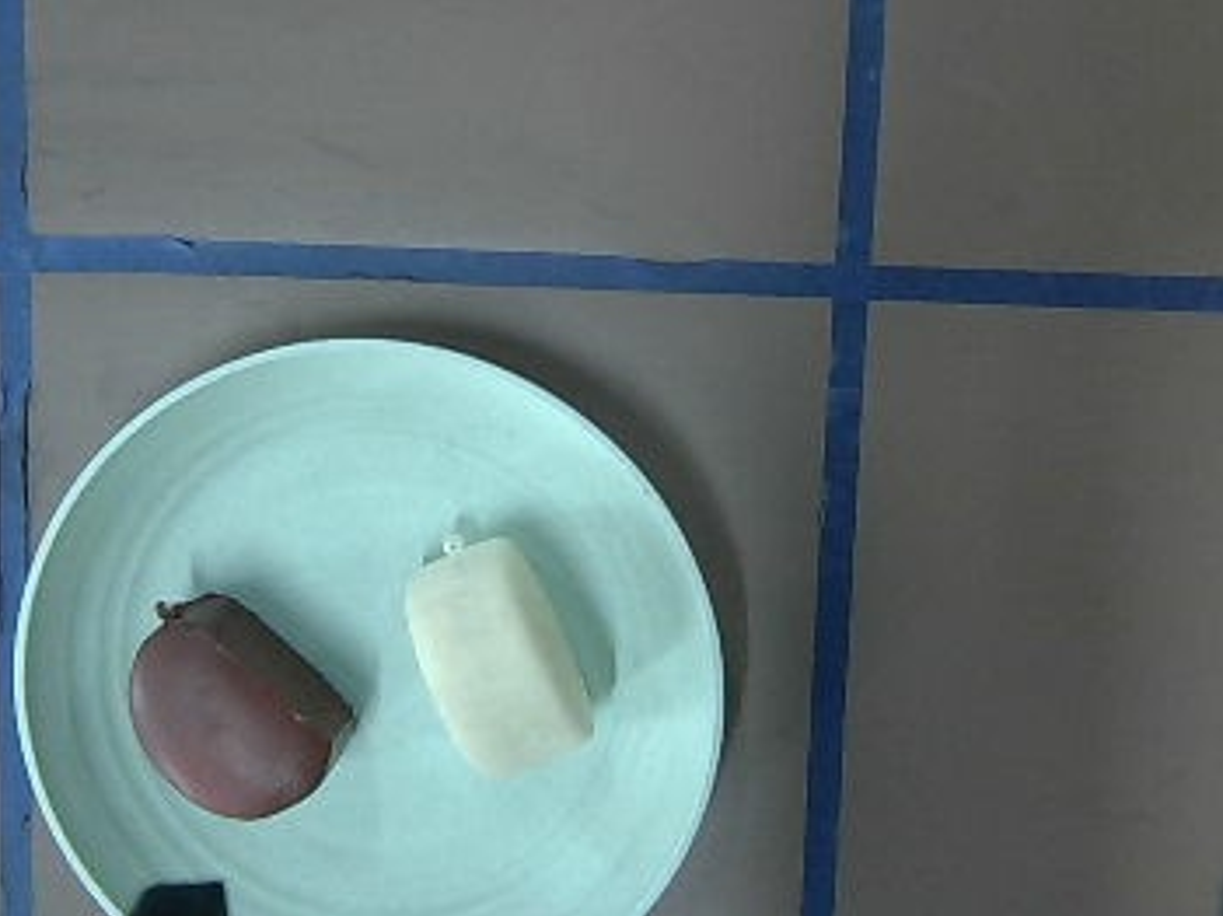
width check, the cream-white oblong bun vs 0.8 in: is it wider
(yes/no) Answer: Yes
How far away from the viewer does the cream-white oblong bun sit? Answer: 17 in
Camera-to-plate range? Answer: 19 in
